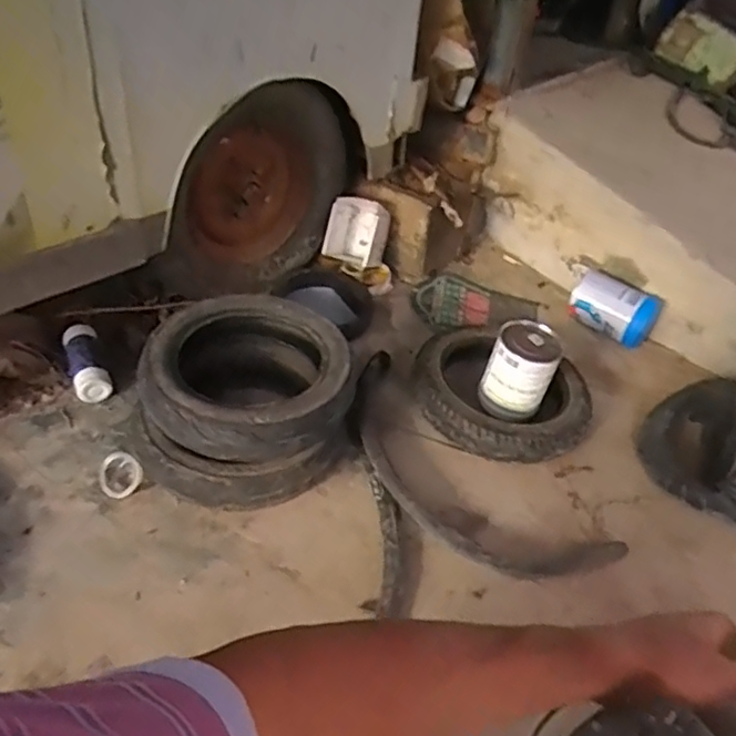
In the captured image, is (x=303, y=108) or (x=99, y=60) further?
(x=303, y=108)

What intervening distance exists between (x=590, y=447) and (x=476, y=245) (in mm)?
742

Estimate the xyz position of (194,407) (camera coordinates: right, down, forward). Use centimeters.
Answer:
(-29.1, 6.6, 114.4)

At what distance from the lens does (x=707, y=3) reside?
7.104 feet

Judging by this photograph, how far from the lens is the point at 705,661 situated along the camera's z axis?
47.0 cm

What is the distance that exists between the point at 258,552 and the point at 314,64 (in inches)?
35.95

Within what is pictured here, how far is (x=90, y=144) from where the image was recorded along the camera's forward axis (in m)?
1.07

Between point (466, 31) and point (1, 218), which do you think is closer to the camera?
point (1, 218)

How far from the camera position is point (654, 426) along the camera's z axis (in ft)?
4.81

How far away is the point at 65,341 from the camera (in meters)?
1.32

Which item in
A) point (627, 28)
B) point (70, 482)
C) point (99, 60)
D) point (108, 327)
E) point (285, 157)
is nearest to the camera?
point (99, 60)

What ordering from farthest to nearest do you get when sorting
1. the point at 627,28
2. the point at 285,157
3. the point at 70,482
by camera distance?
the point at 627,28 → the point at 285,157 → the point at 70,482

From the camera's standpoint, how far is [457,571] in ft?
3.63

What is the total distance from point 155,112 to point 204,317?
0.36 m

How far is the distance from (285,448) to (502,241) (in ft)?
3.51

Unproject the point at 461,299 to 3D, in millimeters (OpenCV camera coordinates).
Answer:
(240, -175, 1748)

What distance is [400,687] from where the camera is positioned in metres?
0.39

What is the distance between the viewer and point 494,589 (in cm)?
109.9

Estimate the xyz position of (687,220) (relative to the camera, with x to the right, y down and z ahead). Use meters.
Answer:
(0.970, -0.449, 2.071)

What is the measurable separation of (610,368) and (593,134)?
710 millimetres

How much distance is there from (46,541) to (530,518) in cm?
80.6

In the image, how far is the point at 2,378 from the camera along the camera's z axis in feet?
4.11
